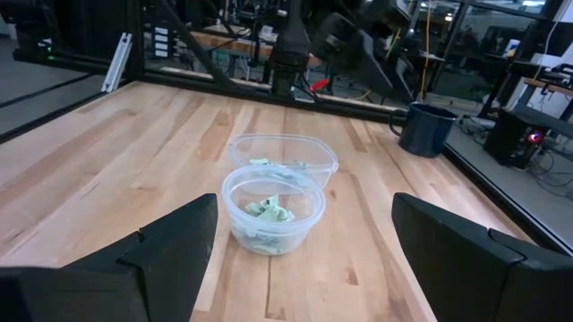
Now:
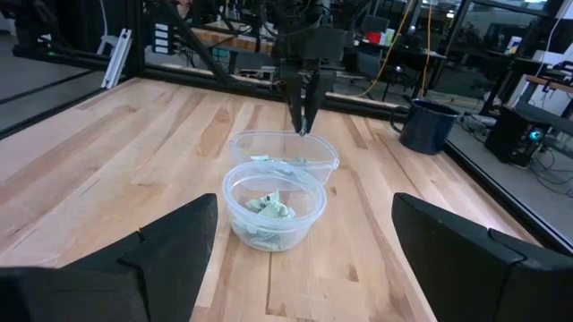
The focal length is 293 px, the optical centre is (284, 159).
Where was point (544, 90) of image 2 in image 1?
[543, 93]
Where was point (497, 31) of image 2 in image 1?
[495, 34]
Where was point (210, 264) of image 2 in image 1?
[210, 267]
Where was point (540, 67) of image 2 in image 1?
[538, 70]
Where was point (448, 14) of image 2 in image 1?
[446, 17]
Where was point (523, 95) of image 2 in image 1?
[521, 97]
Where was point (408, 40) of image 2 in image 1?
[407, 43]
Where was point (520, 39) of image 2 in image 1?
[518, 42]
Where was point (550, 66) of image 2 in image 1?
[548, 69]
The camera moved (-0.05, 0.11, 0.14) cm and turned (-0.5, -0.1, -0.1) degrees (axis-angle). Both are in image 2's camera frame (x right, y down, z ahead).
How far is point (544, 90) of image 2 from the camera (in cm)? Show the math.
Same point in image 1: (543, 93)
Lens distortion: small
With the camera's turn undone = (543, 93) rotated by (0.5, 0.1, 0.1) degrees = (545, 91)
Disparity in x = 545 − 544 = 1 px, too small to triangulate
Estimated depth ≈ 300.7 cm
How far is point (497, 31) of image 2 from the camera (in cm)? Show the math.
Same point in image 1: (495, 34)
Lens distortion: small
With the camera's turn undone = (495, 34) rotated by (0.5, 0.1, 0.1) degrees = (497, 31)
Disparity in x = 497 − 497 = 0 px, too small to triangulate
Estimated depth ≈ 357.8 cm
